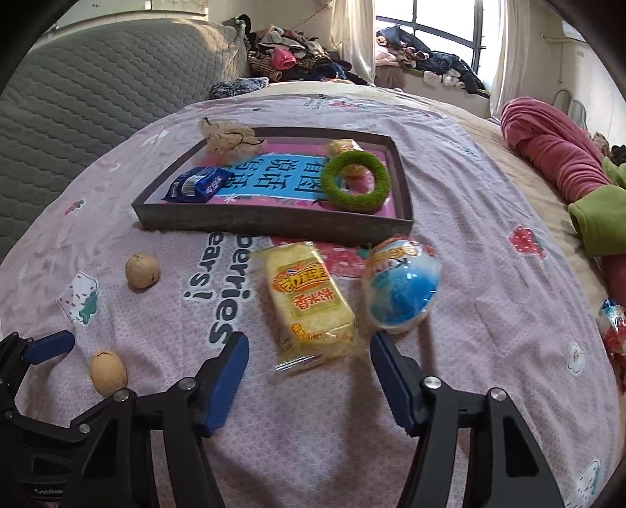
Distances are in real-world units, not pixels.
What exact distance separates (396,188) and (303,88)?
1057 mm

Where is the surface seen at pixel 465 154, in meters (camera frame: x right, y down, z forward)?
(0.316, -0.243, 0.372)

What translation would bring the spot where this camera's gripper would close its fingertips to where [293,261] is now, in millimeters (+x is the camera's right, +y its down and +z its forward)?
(-12, -44, 23)

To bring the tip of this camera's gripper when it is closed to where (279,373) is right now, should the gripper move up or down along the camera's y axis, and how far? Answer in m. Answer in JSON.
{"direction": "down", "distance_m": 0.020}

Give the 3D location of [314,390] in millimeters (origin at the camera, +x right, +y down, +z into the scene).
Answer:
(2, 63, 118)

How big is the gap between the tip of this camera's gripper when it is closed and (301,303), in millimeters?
21

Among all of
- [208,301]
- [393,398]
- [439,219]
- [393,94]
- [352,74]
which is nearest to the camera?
[393,398]

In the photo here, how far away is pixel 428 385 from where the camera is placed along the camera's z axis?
0.231 ft

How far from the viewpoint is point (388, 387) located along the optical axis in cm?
8.7

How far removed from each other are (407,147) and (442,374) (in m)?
0.37

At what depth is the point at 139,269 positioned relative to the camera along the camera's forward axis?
16.1 cm

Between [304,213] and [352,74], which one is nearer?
[304,213]

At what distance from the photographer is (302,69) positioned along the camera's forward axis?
4.083 ft

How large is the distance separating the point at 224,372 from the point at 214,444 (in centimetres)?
5.3

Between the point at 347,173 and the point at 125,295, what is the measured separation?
0.26 m

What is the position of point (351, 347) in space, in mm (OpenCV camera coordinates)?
(23, 42, 131)

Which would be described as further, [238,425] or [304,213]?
[304,213]

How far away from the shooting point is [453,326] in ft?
0.48

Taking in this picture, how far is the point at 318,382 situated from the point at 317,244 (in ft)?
0.39

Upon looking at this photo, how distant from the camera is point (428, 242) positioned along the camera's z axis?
0.20 meters

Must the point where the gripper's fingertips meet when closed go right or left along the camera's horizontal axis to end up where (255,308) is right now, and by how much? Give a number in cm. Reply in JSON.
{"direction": "left", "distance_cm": 3.8}

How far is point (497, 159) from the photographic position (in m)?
0.41

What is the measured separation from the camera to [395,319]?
0.391 ft

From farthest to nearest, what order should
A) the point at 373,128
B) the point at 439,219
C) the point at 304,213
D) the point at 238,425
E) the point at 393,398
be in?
the point at 373,128, the point at 439,219, the point at 304,213, the point at 238,425, the point at 393,398

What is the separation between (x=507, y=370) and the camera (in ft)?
0.39

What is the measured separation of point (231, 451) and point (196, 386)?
5.4 centimetres

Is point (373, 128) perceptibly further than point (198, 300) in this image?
Yes
